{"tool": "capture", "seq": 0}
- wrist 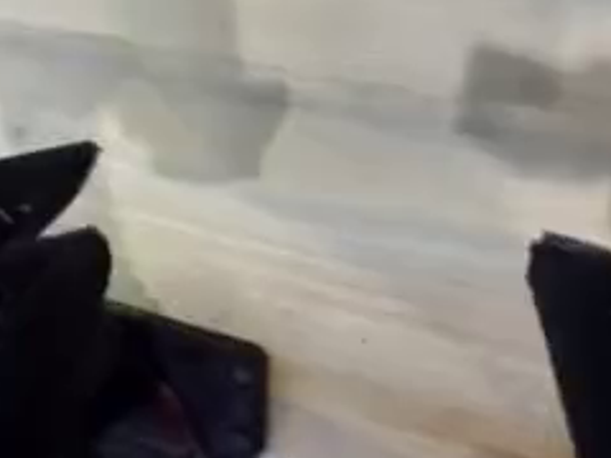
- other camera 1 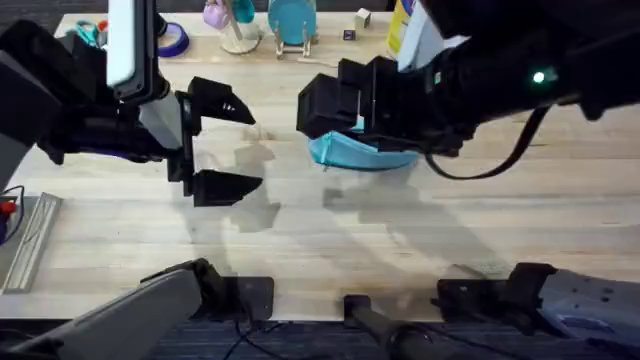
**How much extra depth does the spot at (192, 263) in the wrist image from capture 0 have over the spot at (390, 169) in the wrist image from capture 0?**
by 6.9 cm

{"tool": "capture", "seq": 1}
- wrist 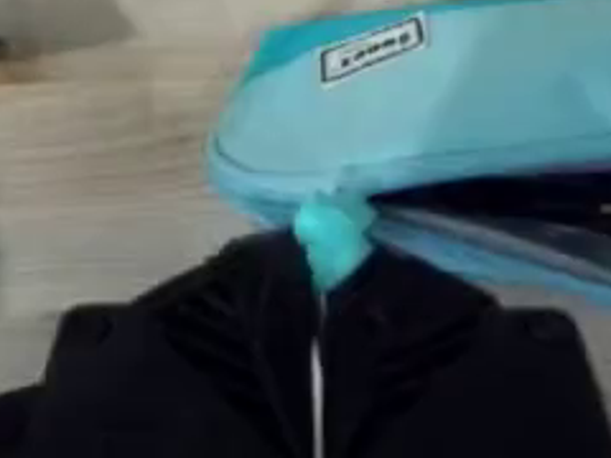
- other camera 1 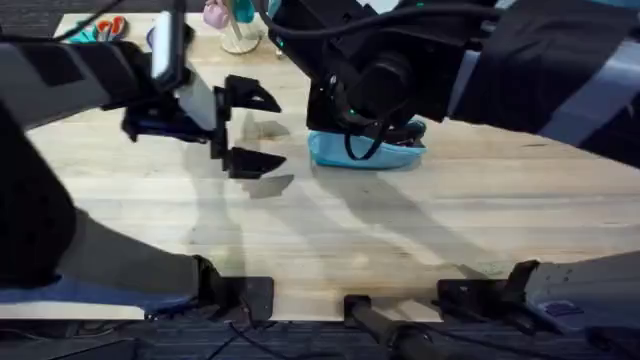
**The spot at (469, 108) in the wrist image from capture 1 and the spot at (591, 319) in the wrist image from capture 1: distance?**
I'd say 12.5 cm.

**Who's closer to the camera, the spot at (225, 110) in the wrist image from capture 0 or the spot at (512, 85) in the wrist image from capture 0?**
The spot at (512, 85) in the wrist image from capture 0 is closer.

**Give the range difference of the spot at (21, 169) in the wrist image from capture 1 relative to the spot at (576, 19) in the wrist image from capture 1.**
About 10.7 cm further away.

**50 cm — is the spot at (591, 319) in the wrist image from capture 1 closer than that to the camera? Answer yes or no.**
yes

